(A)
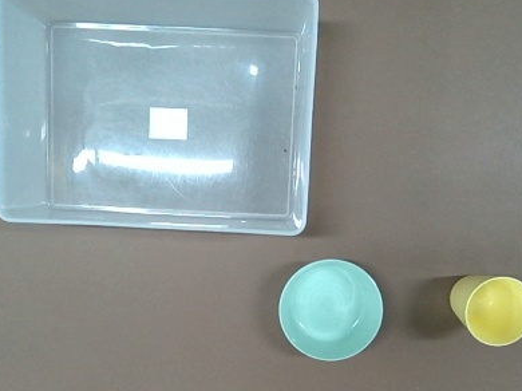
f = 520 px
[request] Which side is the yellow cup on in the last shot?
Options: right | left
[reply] right
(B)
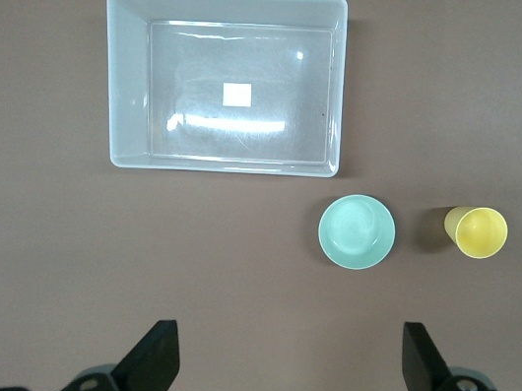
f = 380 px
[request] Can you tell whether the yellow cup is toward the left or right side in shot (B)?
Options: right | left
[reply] right
